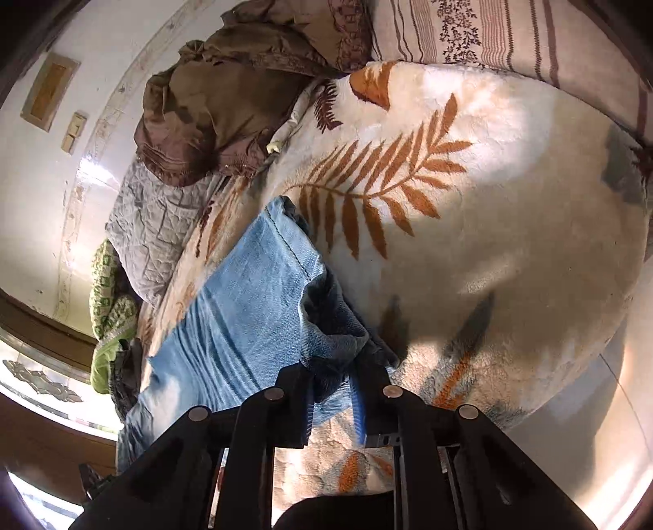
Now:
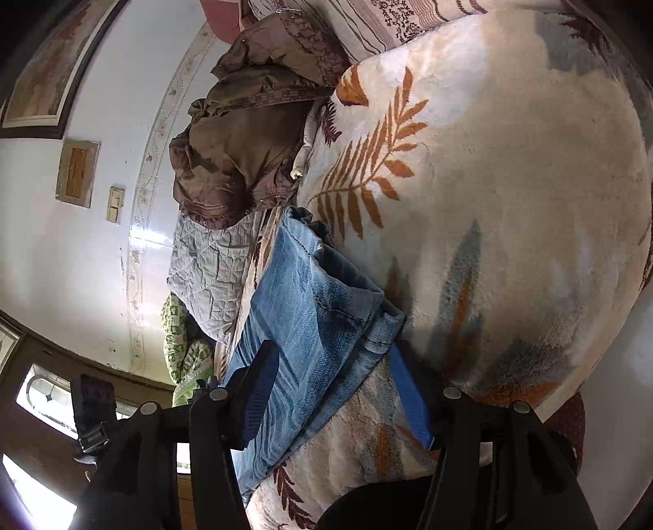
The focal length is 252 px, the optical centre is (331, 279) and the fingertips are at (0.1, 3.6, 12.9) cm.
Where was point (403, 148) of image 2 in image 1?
[430, 182]
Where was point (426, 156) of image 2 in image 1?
[458, 204]
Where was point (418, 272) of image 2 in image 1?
[421, 322]
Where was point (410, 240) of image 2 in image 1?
[419, 286]
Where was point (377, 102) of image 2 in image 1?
[404, 114]
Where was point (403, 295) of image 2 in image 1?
[398, 337]
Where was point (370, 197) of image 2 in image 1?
[375, 216]
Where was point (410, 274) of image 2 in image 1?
[412, 321]
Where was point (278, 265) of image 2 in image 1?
[250, 259]
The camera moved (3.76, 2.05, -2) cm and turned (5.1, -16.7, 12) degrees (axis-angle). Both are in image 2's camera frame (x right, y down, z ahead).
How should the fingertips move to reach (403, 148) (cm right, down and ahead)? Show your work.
In image 1: (430, 182)
Lens distortion: noticeable, but triangulation still works here
Corrected for the turn = (430, 182) rotated by (-5.1, 16.7, -12) degrees = (497, 165)
Shift in x = 497 - 403 = 94 px
Pixels from centre = 497 - 331 = 166 px
Depth = (focal length × move right - pixels from centre × move ahead) / shift = (252 × 3.76 - 166 × (-2)) / 94 = (947.52 - (-332)) / 94 = 1279.52 / 94 = 13.6 cm
Right of the camera ≈ 4.4 cm
Down from the camera ≈ -8.1 cm
Offset = (right, down, depth) - fingertips = (4.4, -8.1, 13.6) - (0.1, 3.6, 12.9) = (4.3, -11.7, 0.7) cm
Would closing now pinch that exact spot? no
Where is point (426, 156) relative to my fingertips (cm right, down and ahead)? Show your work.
In image 1: (458, 204)
Lens distortion: noticeable, but triangulation still works here
Corrected for the turn = (458, 204) rotated by (-5.1, 16.7, -12) degrees = (541, 177)
Shift in x = 541 - 426 = 115 px
Pixels from centre = 541 - 331 = 210 px
Depth = (focal length × move right - pixels from centre × move ahead) / shift = (252 × 3.76 - 210 × (-2)) / 115 = (947.52 - (-420)) / 115 = 1367.52 / 115 = 11.9 cm
Right of the camera ≈ 5.2 cm
Down from the camera ≈ -6.8 cm
Offset = (right, down, depth) - fingertips = (5.2, -6.8, 11.9) - (0.1, 3.6, 12.9) = (5.1, -10.4, -1.0) cm
Would closing now pinch that exact spot? no
